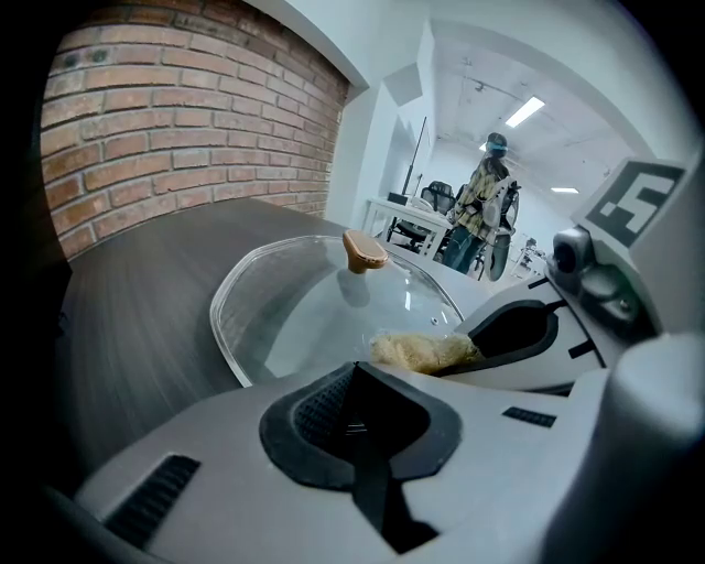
Could you check which is nearer to the camera, the spot at (x=507, y=296) or the spot at (x=259, y=166)?
The spot at (x=507, y=296) sits closer.
quick check: the spot at (x=320, y=162) or the spot at (x=277, y=316) closer to cam?
The spot at (x=277, y=316) is in front.
Let me know whether the spot at (x=296, y=353) is farther from the camera than 76 millimeters. Answer yes or no.
yes
please estimate depth for the spot at (x=240, y=145)
[millimeters]
Maybe 409 millimeters.
Estimate the distance between the camera and the spot at (x=229, y=245). [millimeters]
247 millimeters.
